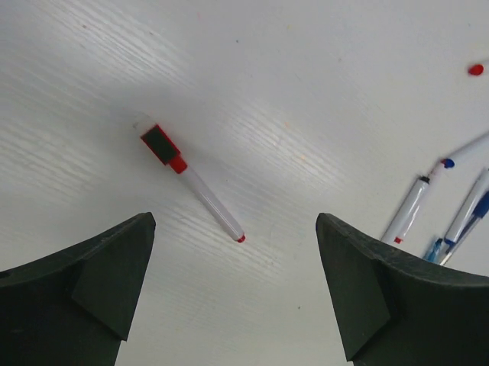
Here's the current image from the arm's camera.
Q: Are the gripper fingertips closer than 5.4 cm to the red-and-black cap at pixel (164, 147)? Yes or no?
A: no
